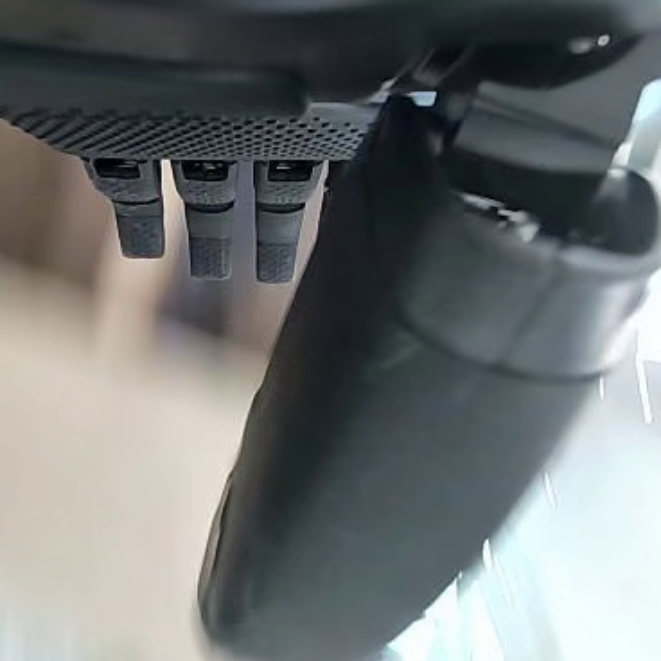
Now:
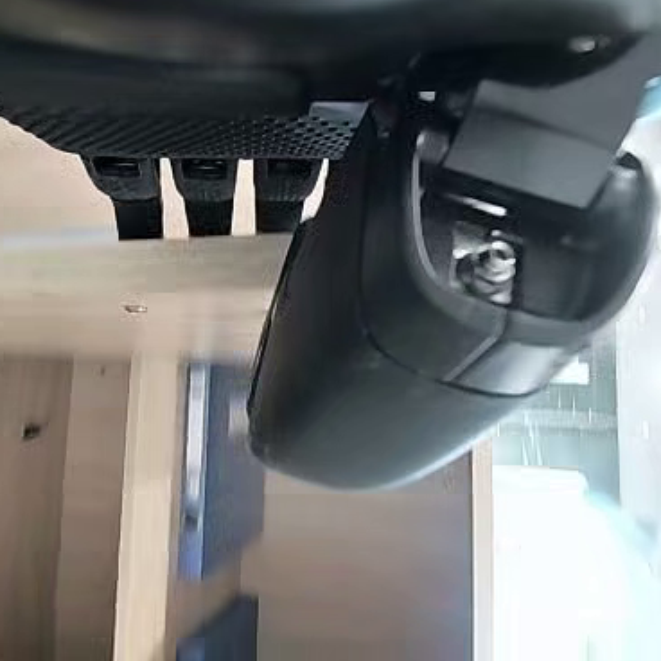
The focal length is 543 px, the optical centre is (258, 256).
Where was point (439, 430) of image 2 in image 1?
on the gripper
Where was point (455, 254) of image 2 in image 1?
moved
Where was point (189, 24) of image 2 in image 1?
on the gripper
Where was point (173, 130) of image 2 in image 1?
on the gripper
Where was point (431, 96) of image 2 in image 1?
on the gripper
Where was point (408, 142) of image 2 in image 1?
on the gripper
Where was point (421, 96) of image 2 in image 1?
on the gripper
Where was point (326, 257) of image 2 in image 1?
on the gripper
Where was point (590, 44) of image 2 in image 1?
on the gripper
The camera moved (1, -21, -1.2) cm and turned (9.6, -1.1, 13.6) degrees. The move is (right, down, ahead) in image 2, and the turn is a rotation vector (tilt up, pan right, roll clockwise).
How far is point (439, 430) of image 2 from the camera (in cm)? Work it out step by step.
Match in image 1: it moves with the camera, so can't triangulate
Estimated depth ≈ 6.6 cm
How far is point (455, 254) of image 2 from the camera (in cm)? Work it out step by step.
Match in image 1: it moved, so can't triangulate
Estimated depth ≈ 5.6 cm
